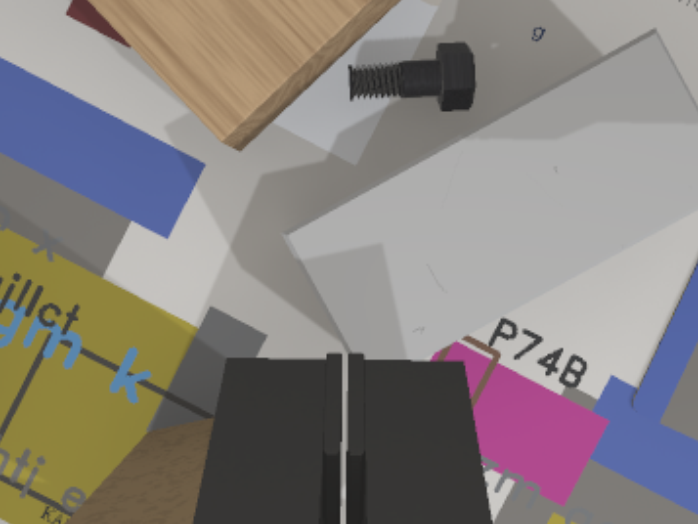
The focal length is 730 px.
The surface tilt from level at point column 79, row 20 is 0°.
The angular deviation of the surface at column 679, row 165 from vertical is 90°.
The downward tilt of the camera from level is 86°.
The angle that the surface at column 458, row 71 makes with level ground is 0°.
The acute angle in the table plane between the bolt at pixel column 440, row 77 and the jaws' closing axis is 4°.
